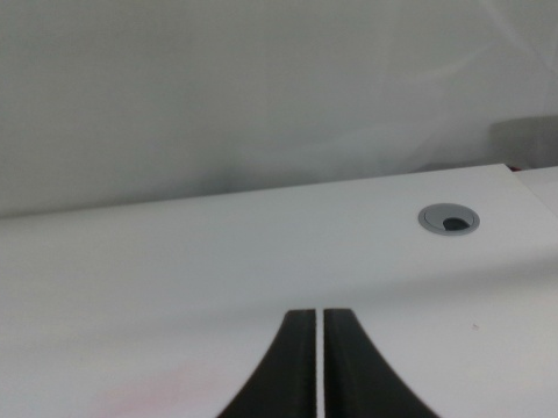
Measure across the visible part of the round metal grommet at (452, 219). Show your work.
True size ≈ 5.9 cm
Edges: (419, 219), (479, 219)
Size in the image = 479 - 419 = 60 px
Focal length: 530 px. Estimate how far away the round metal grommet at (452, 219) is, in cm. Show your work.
Distance = focal length × true size / size in the image = 530 × 5.9 / 60 = 52.1 cm
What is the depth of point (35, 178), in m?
0.547
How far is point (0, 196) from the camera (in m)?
0.550
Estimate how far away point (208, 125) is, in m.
0.561
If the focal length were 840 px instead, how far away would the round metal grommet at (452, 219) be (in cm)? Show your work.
Distance = focal length × true size / size in the image = 840 × 5.9 / 60 = 82.6 cm
